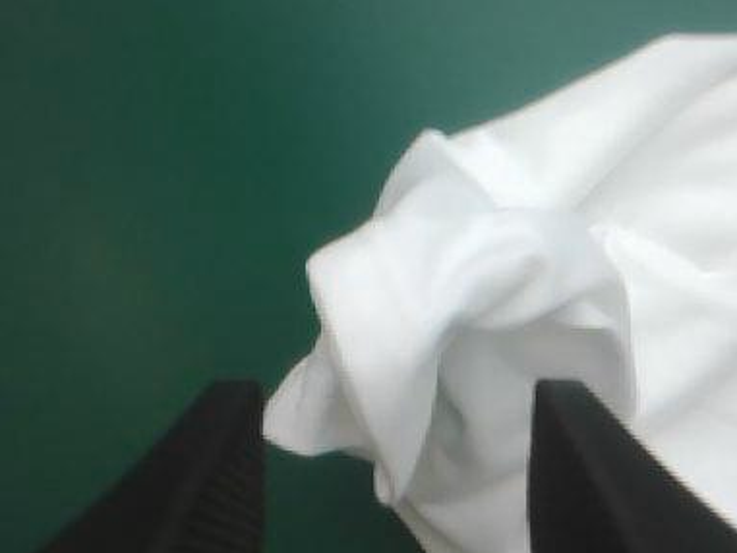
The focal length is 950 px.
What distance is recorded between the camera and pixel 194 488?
0.09 metres

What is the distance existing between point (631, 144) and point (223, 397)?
0.732ft

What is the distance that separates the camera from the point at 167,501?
0.291 ft

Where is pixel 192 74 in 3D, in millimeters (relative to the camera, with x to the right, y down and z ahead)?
(-76, -88, 412)

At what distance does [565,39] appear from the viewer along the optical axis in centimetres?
36.0

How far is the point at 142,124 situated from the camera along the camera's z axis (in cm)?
41.4

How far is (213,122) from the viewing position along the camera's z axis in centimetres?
40.2

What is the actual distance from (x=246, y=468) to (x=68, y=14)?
1.247 ft

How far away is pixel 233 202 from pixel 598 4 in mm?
165

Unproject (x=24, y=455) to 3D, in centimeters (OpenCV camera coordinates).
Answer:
(-13.7, 7.1, 39.4)

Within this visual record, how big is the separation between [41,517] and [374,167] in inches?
7.36

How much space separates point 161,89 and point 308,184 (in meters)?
0.09

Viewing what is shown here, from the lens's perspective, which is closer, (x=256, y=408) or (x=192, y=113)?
(x=256, y=408)

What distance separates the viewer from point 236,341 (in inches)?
14.84

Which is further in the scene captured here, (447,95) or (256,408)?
(447,95)

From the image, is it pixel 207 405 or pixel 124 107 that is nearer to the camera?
pixel 207 405

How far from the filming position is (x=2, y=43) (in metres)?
0.45

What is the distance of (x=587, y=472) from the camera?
0.09 meters

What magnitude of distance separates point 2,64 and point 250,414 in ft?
1.27

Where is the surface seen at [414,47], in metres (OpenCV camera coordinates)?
(0.019, -0.093, 0.380)

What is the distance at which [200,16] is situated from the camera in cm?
41.8
